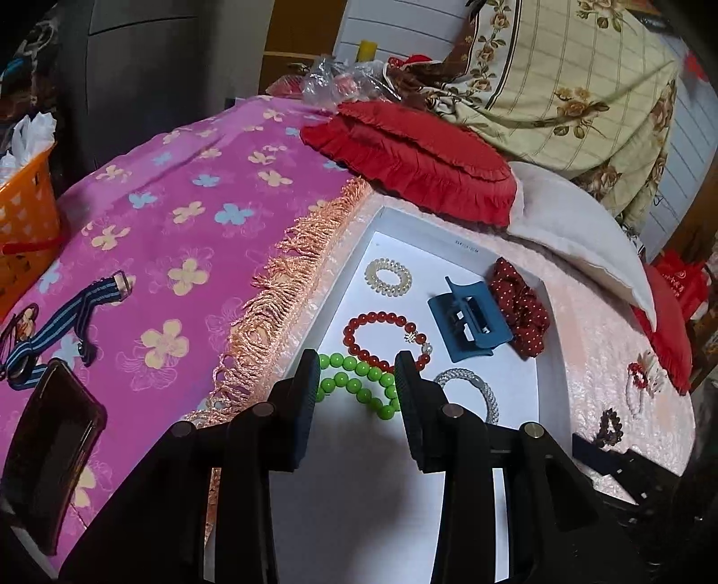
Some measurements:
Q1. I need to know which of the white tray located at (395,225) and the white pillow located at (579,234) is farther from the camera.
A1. the white pillow

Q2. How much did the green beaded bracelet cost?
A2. The photo can't tell us what the green bracelet cost.

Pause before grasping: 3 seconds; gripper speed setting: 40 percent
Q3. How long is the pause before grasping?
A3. 3 seconds

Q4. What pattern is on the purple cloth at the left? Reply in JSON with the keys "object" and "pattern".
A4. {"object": "purple cloth", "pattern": "flowers"}

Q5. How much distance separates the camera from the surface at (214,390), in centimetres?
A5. ~15.5 cm

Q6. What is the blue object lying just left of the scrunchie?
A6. It is a blue hair claw clip.

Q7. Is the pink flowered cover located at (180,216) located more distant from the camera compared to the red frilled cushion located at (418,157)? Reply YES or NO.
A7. NO

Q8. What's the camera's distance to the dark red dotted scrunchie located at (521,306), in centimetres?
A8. ~22.9 cm

